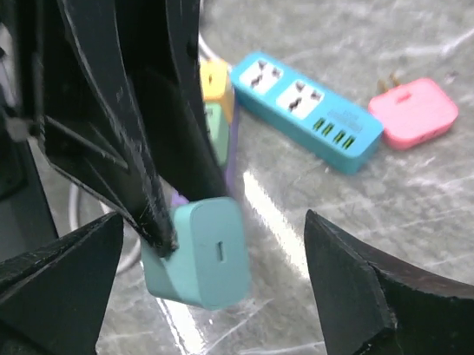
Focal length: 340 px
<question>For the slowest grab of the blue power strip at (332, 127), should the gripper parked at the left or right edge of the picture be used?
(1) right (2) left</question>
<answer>(2)</answer>
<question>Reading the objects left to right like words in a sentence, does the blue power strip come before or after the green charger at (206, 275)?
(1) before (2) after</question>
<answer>(2)</answer>
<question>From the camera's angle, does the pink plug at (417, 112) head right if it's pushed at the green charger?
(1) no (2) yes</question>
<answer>(1)</answer>
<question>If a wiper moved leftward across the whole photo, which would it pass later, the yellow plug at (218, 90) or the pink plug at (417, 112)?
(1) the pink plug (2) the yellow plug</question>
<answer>(2)</answer>
